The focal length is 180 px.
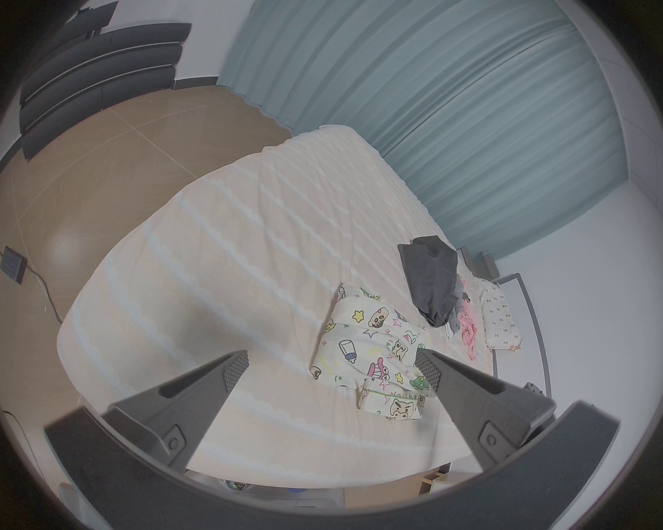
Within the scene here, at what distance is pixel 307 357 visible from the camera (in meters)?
0.253

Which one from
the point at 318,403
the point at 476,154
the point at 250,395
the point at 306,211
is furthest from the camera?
the point at 476,154

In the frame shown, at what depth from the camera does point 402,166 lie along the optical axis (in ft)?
4.257

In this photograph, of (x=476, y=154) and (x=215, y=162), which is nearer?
(x=215, y=162)

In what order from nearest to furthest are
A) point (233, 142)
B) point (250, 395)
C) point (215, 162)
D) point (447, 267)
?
point (250, 395) < point (447, 267) < point (215, 162) < point (233, 142)

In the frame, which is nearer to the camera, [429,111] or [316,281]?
[316,281]

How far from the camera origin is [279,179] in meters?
0.382

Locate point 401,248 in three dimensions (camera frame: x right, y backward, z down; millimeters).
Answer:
(244, -593, -56)

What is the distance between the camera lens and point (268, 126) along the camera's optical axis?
1211 mm

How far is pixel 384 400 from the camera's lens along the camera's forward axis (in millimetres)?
266

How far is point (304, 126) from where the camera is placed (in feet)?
4.174

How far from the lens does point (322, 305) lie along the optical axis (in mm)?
314

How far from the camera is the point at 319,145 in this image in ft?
1.948

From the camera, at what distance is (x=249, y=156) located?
372 mm

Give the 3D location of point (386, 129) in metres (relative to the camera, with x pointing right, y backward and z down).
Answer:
(0.423, -1.124, -1.028)

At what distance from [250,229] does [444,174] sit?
1.584m

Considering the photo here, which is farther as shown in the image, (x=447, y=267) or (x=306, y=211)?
(x=447, y=267)

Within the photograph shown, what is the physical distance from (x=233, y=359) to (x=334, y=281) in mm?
281

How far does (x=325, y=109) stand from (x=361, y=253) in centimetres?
138.5

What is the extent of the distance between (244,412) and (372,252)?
44.4 centimetres

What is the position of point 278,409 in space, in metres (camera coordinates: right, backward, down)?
(-0.069, -0.193, 0.192)

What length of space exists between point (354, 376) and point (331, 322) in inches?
3.84

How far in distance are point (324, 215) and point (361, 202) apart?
20.6 cm
